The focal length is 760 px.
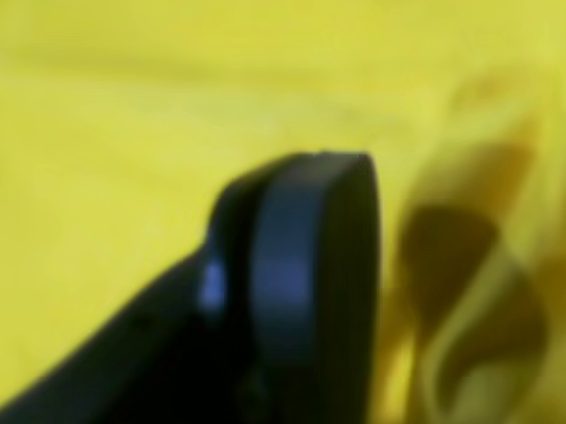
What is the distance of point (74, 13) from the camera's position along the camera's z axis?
185mm

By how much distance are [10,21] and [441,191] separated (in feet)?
0.336

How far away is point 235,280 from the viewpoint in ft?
0.290

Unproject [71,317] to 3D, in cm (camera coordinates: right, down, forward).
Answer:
(-4.1, 2.2, 17.3)

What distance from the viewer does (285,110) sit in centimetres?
16.5

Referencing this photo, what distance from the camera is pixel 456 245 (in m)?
0.147

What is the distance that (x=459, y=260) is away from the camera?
0.479 feet

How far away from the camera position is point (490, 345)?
0.140 meters

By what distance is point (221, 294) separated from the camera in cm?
8.8

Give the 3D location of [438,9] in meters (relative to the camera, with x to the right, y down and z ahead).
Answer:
(0.032, -0.042, 0.157)

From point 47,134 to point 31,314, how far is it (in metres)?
0.038

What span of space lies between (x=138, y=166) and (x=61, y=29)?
36 millimetres

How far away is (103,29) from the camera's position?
0.182 m

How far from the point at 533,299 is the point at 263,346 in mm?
71

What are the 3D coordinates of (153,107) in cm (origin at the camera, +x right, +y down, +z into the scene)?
(-2.5, -2.2, 17.5)

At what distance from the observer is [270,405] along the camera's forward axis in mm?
92
